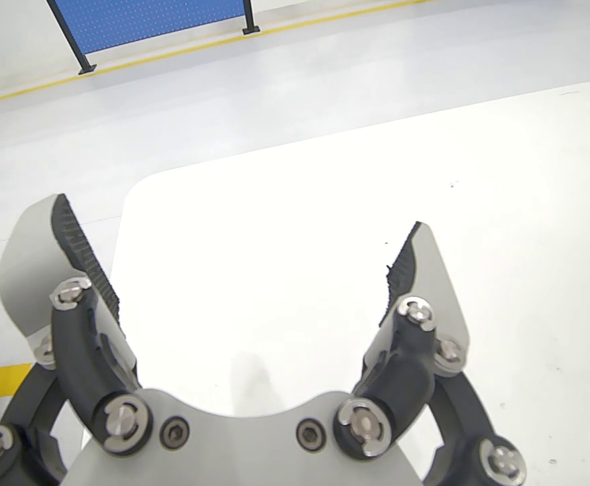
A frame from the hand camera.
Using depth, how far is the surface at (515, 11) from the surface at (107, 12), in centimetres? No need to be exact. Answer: 290 cm
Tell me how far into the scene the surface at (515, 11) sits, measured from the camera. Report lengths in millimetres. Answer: 2180 mm
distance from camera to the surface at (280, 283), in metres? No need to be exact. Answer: 0.31 m
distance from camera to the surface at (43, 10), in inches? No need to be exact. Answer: 74 in
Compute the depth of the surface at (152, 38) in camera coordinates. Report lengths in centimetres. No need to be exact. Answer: 223 cm
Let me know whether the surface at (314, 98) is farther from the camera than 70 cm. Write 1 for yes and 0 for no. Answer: 1
